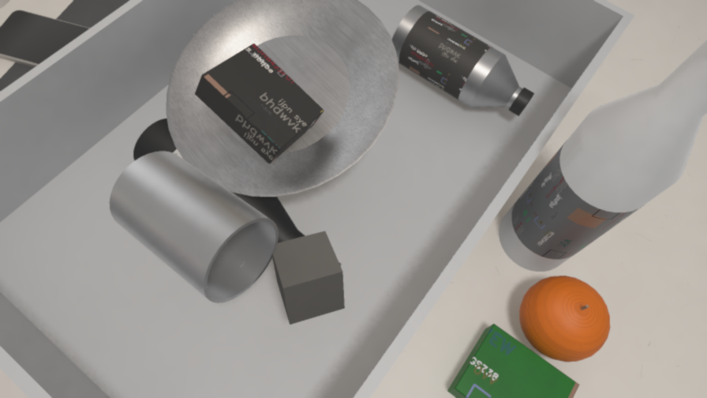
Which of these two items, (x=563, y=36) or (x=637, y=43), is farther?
(x=637, y=43)

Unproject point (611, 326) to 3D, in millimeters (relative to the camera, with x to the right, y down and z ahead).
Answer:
(256, 127, 483)

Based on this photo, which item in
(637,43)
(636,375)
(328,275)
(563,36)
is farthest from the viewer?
(637,43)

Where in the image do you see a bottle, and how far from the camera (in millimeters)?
(458, 62), 536 millimeters

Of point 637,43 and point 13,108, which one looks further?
point 637,43

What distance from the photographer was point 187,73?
19.74 inches

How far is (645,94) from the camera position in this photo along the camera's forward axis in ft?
1.038

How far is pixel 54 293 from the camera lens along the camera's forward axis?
0.463 m

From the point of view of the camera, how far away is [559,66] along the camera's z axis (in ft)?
1.956

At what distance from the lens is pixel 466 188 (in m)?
0.537

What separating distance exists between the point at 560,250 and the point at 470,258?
9.2cm

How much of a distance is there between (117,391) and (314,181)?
254 millimetres

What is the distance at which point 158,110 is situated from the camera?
560 mm

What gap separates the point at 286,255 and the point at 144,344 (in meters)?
0.175

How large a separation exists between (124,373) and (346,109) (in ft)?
1.037

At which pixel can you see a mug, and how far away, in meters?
(194, 225), 0.341 meters

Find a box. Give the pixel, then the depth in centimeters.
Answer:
(508,371), 43.1 centimeters

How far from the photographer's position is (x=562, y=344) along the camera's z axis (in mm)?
416

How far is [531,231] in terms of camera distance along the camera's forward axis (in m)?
0.450

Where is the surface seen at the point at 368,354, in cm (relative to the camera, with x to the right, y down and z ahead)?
(1.4, 14.5, 45.5)
